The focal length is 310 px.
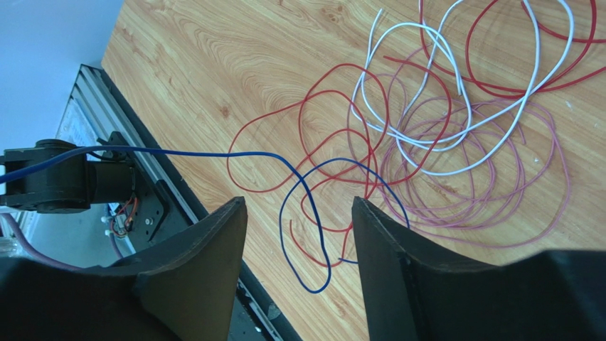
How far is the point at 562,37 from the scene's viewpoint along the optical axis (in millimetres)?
202

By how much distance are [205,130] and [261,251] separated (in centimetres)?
17.3

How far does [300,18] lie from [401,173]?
19.5cm

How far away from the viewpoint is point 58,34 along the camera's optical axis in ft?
1.806

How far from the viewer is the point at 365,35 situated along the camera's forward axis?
0.921 ft

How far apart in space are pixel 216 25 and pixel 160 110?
0.508ft

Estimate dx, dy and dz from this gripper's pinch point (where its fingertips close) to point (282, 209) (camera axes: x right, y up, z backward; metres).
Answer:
(-0.018, -0.026, -0.177)

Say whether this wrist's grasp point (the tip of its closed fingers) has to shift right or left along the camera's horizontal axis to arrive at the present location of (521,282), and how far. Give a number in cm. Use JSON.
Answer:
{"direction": "right", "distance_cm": 2.6}

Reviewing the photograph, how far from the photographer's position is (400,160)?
26.0 cm

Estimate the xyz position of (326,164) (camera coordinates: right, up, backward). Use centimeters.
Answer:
(2.6, 0.4, -29.9)

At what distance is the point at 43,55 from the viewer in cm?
56.0

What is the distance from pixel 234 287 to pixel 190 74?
38.0 centimetres

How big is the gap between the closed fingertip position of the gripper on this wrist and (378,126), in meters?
0.151

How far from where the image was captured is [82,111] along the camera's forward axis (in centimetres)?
60.0

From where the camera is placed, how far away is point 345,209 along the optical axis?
28.7 cm

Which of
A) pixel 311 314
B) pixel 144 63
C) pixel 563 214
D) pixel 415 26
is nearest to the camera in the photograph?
pixel 563 214

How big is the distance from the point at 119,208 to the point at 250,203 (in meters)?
0.281

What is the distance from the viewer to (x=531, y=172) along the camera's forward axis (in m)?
0.210

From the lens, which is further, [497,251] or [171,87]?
[171,87]

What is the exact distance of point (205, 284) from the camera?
0.077 m

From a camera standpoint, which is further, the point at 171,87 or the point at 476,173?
the point at 171,87

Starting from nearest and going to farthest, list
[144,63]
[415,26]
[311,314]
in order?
[415,26]
[311,314]
[144,63]

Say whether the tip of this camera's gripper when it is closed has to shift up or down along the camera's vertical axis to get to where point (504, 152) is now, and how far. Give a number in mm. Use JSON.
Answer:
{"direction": "up", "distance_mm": 29}

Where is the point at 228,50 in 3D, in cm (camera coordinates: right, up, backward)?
(-8.8, 14.7, -38.1)

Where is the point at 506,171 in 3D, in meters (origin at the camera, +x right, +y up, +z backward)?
(0.149, -0.002, -0.218)

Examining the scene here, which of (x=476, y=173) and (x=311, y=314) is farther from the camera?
(x=311, y=314)

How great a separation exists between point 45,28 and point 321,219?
60.4cm
